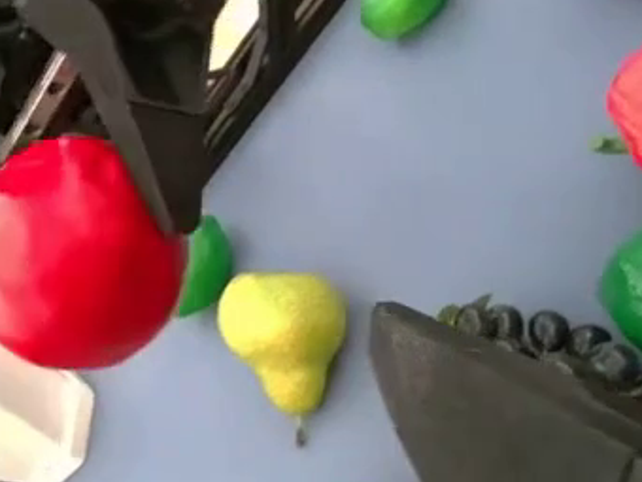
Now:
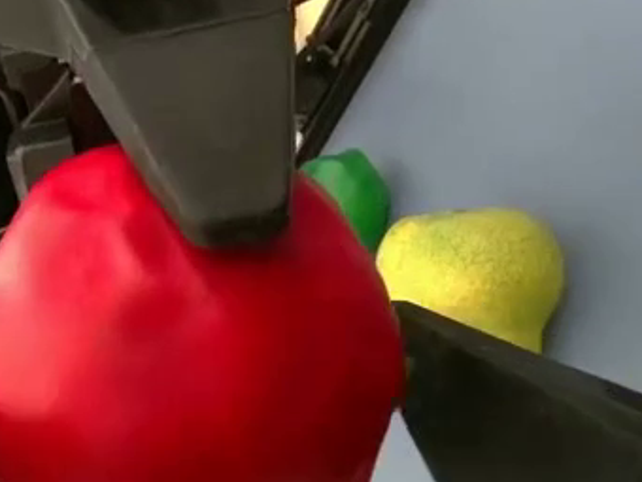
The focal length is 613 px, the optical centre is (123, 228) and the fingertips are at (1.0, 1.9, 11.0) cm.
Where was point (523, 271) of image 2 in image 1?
[318, 319]
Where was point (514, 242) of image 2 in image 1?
[315, 298]
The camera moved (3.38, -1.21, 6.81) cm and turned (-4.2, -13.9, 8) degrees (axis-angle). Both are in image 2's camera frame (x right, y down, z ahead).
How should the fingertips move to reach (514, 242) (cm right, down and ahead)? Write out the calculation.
Same point in image 1: (315, 298)
Lens distortion: small
Without the rotation = (315, 298) rotated by (4.2, 13.9, -8) degrees = (500, 217)
Parallax in y = 217 - 242 = -25 px
Pixels from centre = 217 - 228 = -11 px
Depth = (focal length × move down - pixels from centre × move ahead) / parallax = (613 × (-1.21) - (-11) × 6.81) / (-25) = (-741.73 - (-74.91)) / (-25) = -666.82 / (-25) = 26.7 cm
Right of the camera ≈ 17.2 cm
Down from the camera ≈ 0.6 cm
From the fingertips = (right, down, depth) - fingertips = (17.2, 0.6, 26.7) - (1.0, 1.9, 11.0) = (16.2, -1.3, 15.7) cm
Between the fingers? no
